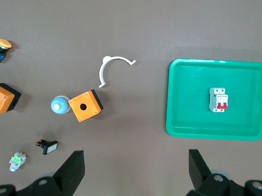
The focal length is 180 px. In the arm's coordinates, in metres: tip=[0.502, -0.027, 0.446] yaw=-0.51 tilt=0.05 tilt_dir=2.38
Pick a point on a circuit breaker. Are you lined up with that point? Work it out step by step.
Circuit breaker: pixel (218, 99)
Going straight down, the gripper lands at: (149, 92)
Error right in the image: about 0.213 m
Error up in the image: about -0.017 m
Image right, in the arm's axes = (cos(yaw), sin(yaw)) = (cos(-0.51), sin(-0.51)) = (0.873, -0.488)
Image up, in the arm's axes = (-sin(yaw), cos(yaw)) = (0.488, 0.873)
Move = error right * image right + error up * image up = 0.213 * (0.873, -0.488) + (-0.017) * (0.488, 0.873) = (0.178, -0.119) m
Goal = tip + move = (0.502, -0.027) + (0.178, -0.119) = (0.680, -0.146) m
Distance to move = sqrt(0.178^2 + (-0.119)^2) = 0.214 m
Lined up (within 0.02 m)? 0.214 >= 0.02, so no
